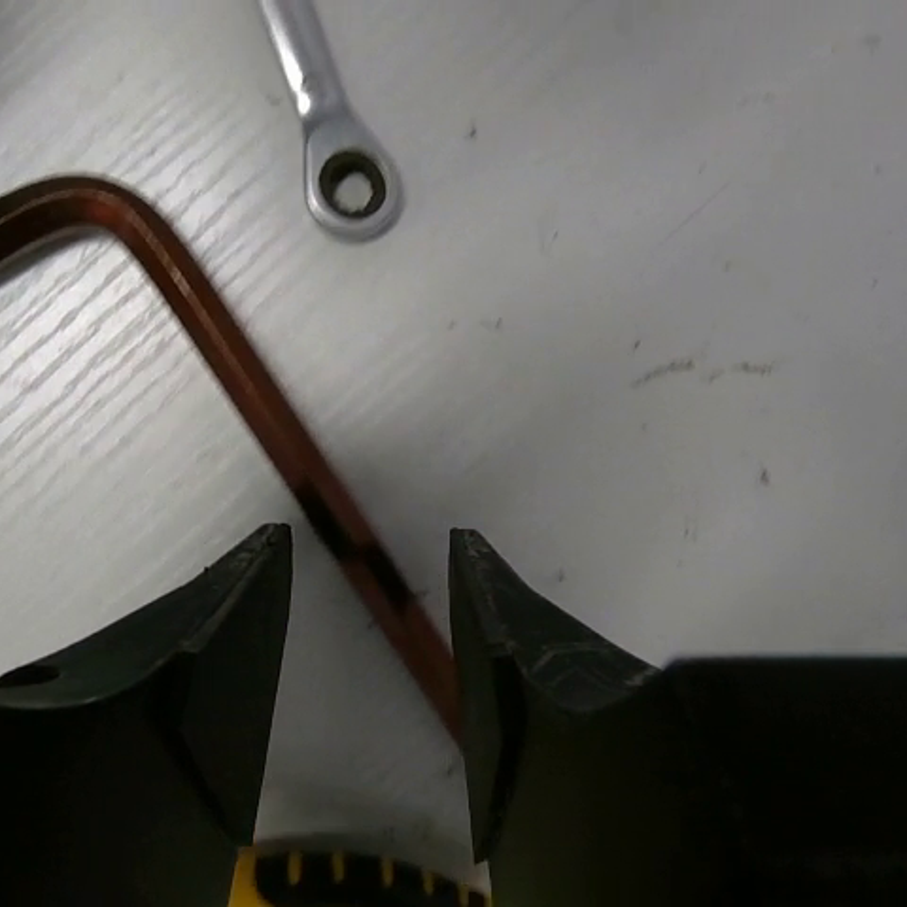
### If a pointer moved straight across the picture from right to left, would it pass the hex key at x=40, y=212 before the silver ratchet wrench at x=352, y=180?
No.

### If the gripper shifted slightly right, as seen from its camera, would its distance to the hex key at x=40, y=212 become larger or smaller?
Larger.

